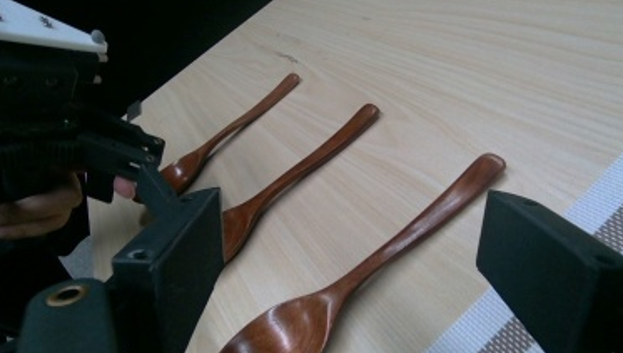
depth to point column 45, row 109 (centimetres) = 21.9
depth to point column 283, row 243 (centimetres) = 22.8
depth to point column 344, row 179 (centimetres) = 23.9
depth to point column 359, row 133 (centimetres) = 25.9
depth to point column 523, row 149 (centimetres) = 19.4
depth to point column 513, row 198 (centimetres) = 8.9
